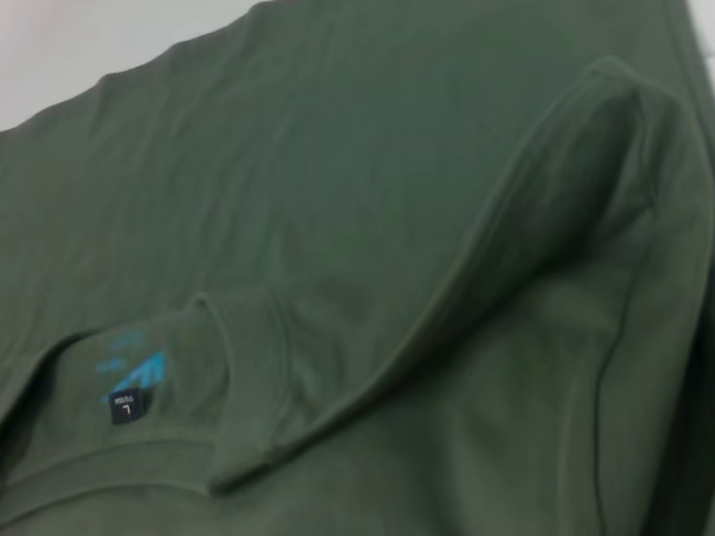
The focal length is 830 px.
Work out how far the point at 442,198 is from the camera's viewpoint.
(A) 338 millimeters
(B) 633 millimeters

(A)

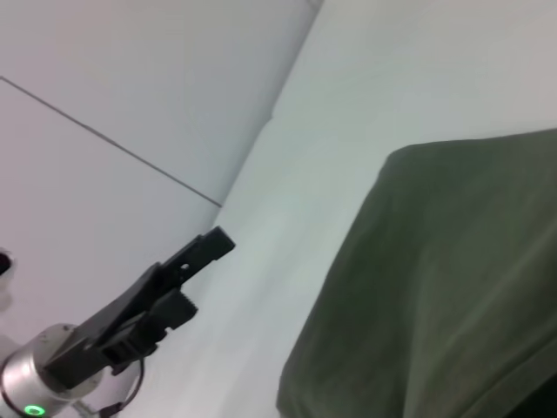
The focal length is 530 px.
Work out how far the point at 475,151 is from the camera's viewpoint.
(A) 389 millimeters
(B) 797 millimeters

(A)

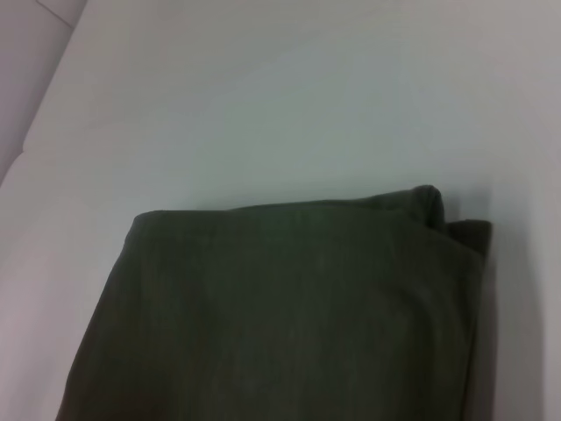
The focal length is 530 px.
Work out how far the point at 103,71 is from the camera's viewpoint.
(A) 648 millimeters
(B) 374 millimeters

(A)

